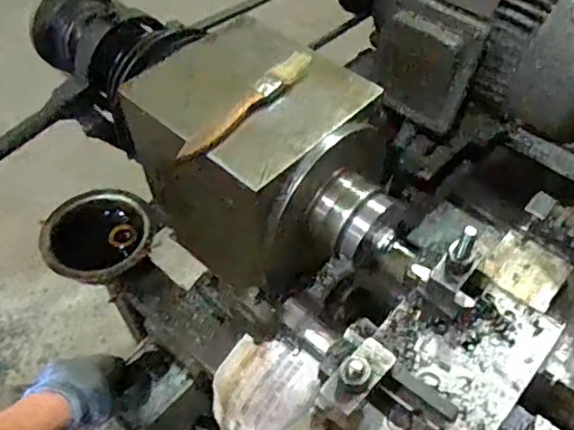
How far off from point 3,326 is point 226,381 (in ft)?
3.530

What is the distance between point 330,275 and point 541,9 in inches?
14.44

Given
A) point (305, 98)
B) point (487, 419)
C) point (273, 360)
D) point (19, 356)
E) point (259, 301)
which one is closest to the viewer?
point (487, 419)

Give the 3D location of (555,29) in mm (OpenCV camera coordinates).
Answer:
(287, -199, 588)

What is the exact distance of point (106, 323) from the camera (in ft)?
4.954

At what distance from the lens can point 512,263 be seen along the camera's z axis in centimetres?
52.5

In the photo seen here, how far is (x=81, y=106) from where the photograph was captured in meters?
0.607

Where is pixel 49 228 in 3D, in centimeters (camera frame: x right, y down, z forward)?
(-29.6, 1.7, 71.5)

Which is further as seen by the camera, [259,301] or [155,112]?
[259,301]

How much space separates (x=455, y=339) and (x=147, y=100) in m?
0.324

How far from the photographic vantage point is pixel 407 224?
780mm

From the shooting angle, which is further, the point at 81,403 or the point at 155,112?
the point at 81,403

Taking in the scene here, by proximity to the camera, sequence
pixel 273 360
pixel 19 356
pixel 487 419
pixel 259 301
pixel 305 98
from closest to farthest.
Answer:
pixel 487 419 → pixel 305 98 → pixel 259 301 → pixel 273 360 → pixel 19 356

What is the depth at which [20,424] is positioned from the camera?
48.6cm

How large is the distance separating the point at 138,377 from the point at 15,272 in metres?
1.137

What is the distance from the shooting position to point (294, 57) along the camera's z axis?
1.589 ft

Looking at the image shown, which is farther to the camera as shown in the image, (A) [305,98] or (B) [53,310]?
(B) [53,310]

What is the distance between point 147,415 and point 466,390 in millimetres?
411

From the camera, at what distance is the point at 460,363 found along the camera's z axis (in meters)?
0.427

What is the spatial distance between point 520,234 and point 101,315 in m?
1.233

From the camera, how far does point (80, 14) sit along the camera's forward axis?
0.626 metres

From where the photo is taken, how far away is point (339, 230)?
1.506 ft

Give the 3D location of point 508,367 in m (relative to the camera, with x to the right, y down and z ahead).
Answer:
(0.170, 0.117, 0.424)
